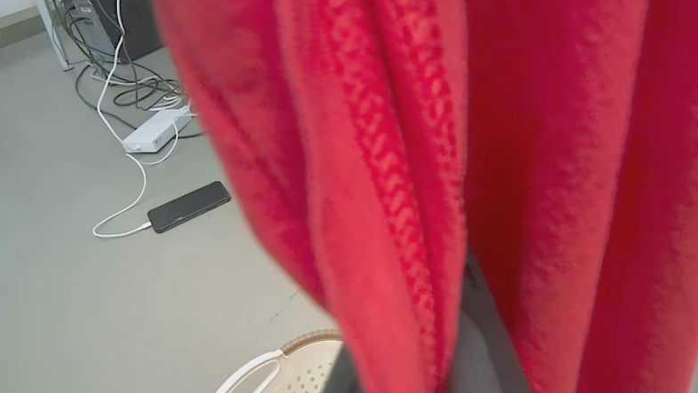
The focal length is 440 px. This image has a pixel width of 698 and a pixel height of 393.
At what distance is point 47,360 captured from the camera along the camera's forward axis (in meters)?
0.734

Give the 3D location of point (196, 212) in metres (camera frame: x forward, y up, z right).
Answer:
(0.958, -0.033, -0.308)

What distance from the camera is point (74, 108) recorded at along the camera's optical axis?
1.514 meters

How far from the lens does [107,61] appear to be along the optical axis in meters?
1.781

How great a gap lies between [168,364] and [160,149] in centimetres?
67.7

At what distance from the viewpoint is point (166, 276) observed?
32.67 inches

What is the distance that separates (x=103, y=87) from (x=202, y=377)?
1.293 meters

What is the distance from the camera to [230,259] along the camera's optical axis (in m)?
0.833

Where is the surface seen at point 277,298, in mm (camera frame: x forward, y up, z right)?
(733, -166, -114)

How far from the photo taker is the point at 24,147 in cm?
135.3

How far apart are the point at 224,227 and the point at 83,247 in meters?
0.278

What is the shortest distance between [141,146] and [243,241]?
0.516m

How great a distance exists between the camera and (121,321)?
0.769m

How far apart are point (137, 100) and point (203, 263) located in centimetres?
84.7

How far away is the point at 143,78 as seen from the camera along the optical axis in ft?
5.282

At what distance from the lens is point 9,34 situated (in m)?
2.248

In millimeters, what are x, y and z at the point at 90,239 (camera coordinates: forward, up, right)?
(957, -85, -508)
